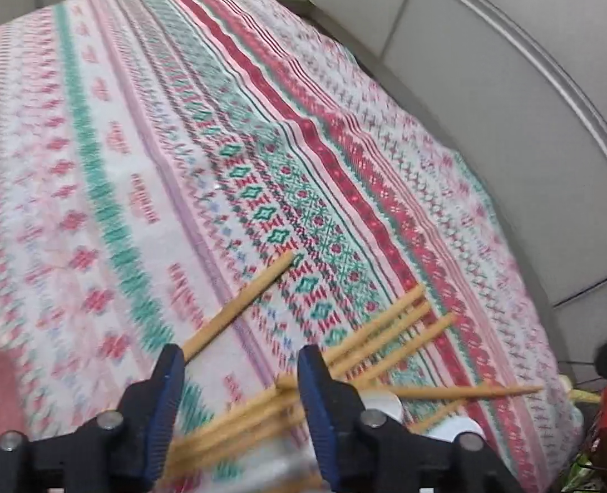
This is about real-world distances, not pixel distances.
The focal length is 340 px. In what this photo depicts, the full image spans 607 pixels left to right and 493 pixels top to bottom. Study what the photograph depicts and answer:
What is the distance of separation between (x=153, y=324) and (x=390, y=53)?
3.165ft

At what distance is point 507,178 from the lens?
0.687 metres

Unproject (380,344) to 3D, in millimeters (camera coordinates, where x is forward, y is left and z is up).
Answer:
(199, -48, -58)

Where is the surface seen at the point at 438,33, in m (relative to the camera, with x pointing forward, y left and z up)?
(0.678, -0.358, 0.522)

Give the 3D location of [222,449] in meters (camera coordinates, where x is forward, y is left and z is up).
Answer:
(0.149, 0.038, -0.103)

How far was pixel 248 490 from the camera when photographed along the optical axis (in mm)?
142

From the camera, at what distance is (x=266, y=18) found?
353mm

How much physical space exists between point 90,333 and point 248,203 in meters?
0.126

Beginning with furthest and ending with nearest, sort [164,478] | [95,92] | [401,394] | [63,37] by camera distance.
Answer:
[63,37], [95,92], [401,394], [164,478]

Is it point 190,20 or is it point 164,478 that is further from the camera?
point 190,20

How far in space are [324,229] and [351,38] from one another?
0.978 m

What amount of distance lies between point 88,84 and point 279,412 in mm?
304

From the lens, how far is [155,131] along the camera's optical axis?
0.228 meters

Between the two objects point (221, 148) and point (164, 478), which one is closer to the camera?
point (164, 478)

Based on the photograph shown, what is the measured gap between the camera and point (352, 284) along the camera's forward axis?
0.215 meters

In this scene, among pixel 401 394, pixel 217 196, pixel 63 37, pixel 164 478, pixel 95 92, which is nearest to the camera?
pixel 164 478

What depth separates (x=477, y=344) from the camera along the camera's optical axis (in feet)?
0.740

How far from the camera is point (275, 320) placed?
189 mm

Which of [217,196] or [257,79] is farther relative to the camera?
[257,79]

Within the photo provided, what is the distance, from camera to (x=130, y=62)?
0.263 meters

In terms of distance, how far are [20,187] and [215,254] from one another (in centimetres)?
15.5

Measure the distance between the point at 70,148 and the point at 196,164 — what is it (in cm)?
10.1

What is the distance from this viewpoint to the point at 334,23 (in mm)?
964
